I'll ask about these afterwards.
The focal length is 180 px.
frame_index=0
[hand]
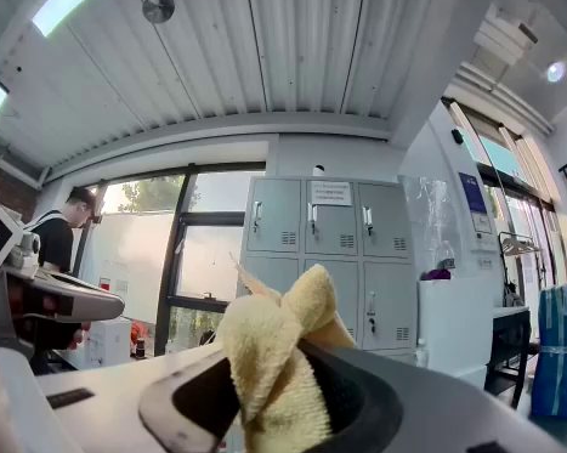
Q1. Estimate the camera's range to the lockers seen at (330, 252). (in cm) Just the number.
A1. 86.7

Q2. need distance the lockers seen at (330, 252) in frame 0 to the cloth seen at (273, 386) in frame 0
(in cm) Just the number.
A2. 83.8

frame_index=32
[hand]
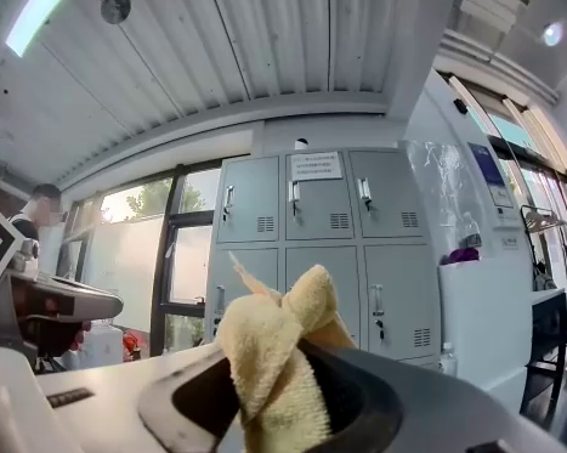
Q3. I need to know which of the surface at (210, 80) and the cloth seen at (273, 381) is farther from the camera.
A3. surface at (210, 80)

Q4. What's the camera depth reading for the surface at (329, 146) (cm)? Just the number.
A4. 141.6

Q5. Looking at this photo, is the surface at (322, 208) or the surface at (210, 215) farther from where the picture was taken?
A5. surface at (210, 215)

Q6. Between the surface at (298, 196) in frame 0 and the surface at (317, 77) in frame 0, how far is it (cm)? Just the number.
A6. 122.5

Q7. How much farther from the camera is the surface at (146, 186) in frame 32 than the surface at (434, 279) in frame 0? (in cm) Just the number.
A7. 121.8

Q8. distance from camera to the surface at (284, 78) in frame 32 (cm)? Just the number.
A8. 140.5

